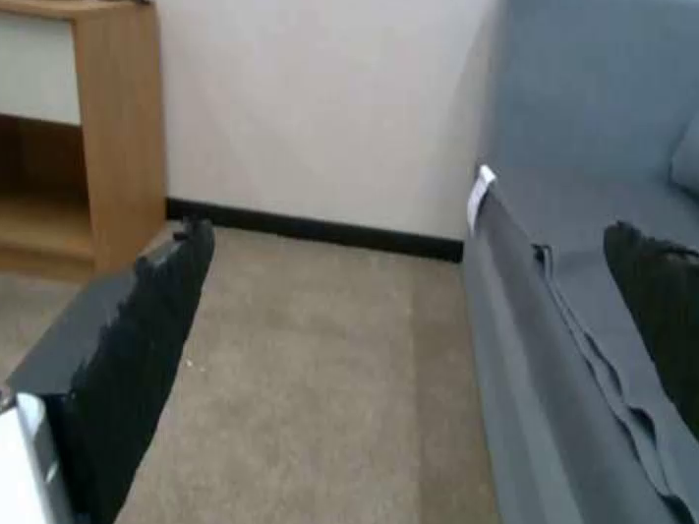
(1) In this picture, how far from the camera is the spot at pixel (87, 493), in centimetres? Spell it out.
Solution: Eight centimetres.
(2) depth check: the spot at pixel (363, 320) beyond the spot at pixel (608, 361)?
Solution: Yes.
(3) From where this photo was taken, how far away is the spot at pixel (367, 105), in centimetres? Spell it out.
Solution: One hundred twenty-one centimetres.
